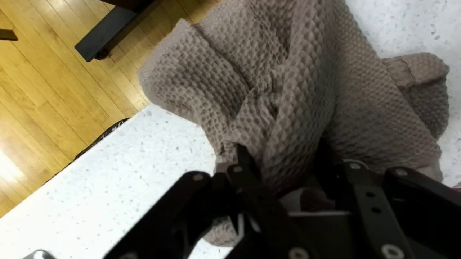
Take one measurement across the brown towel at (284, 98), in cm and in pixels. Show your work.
Real size ≈ 19.2 cm
Edges: (150, 98), (447, 98)
Size in the image = 447 - 150 = 297 px
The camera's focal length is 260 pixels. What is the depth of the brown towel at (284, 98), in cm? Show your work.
Distance from the camera = focal length · real size / size in the image = 260 · 19.2 / 297 = 16.8 cm
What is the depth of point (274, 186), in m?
0.140
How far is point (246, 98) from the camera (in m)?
0.161
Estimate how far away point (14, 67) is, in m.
1.081
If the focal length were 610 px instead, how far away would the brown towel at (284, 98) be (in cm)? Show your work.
Distance from the camera = focal length · real size / size in the image = 610 · 19.2 / 297 = 39.4 cm
